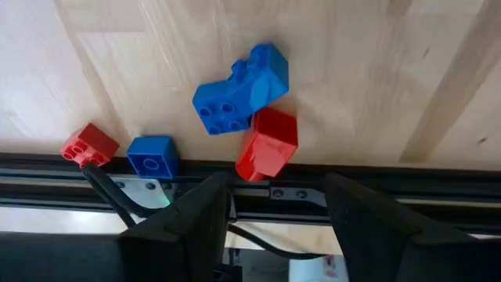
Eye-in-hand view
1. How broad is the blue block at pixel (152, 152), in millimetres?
approx. 41 mm
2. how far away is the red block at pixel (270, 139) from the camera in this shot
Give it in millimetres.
approx. 171 mm
